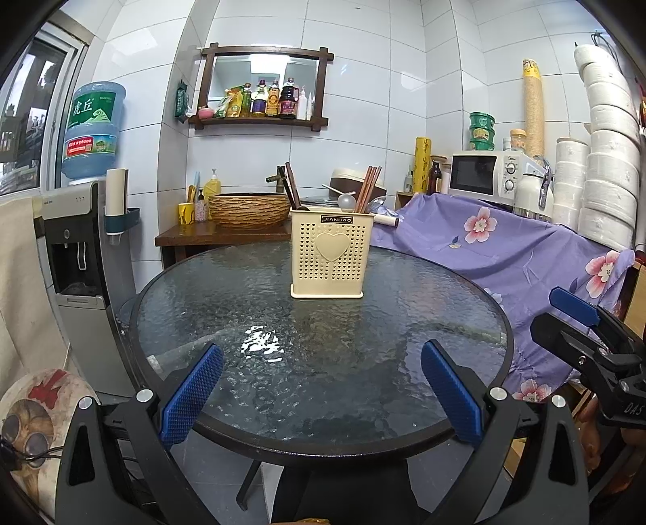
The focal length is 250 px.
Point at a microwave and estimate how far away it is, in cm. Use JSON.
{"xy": [485, 175], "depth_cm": 89.2}
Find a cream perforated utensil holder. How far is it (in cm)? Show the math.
Location: (330, 245)
Opposite edges: (331, 297), (332, 212)
Apparent size = sqrt((332 - 331)**2 + (297 - 212)**2) = 85 px
Actual size ~ 15.4 cm
Depth = focal length * actual size / apparent size = 250 * 15.4 / 85 = 45.3 cm
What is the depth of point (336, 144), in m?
1.318
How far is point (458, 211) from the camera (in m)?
0.981
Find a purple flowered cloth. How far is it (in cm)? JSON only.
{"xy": [517, 257], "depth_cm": 64.0}
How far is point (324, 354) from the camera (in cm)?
30.3
